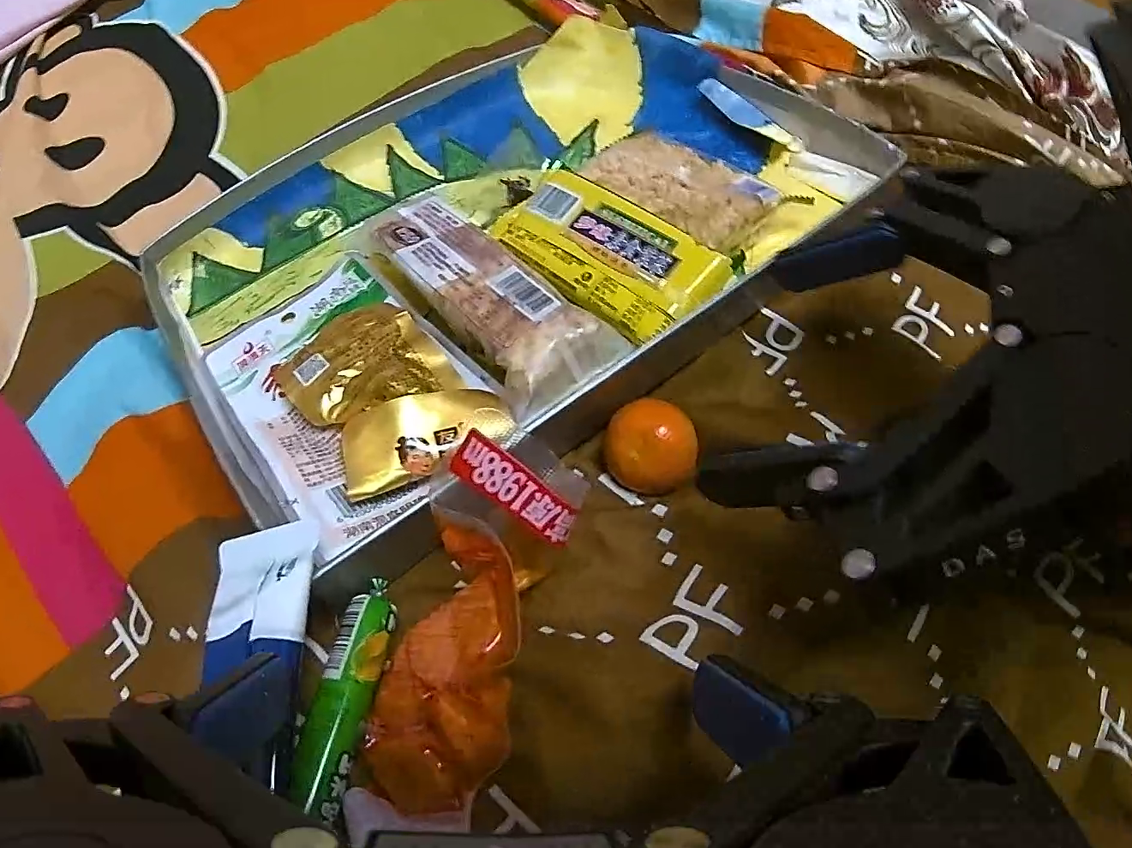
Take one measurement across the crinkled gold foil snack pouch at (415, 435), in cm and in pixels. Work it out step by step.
Real span ≈ 6.1 cm
Opposite edges: (345, 461), (506, 404)
Span in the image = sqrt((506 - 345)^2 + (461 - 404)^2) = 171 px
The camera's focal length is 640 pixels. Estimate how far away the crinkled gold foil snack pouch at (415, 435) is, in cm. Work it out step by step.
Distance = focal length * real span / span in the image = 640 * 6.1 / 171 = 22.8 cm
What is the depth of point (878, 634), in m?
0.16
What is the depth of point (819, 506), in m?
0.14
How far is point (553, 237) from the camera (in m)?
0.25
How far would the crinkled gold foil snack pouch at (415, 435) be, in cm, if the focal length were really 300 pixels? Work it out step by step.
Distance = focal length * real span / span in the image = 300 * 6.1 / 171 = 10.7 cm
